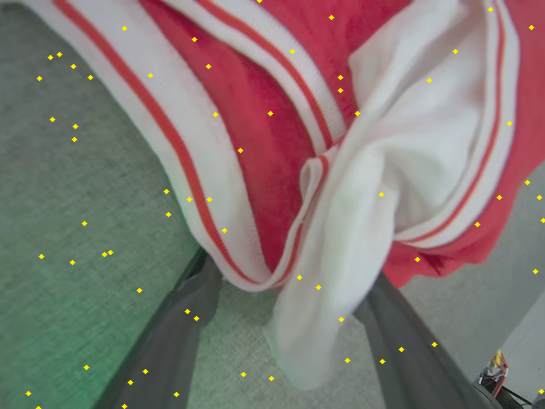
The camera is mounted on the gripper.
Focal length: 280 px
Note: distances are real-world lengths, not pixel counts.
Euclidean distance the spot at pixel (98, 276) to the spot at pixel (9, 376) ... 41 mm
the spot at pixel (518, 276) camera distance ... 201 mm
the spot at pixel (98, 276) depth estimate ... 93 mm
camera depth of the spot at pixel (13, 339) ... 87 mm
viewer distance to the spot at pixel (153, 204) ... 96 mm
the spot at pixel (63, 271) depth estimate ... 90 mm
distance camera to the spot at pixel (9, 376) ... 88 mm
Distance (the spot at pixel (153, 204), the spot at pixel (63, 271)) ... 34 mm
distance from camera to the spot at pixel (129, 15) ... 77 mm
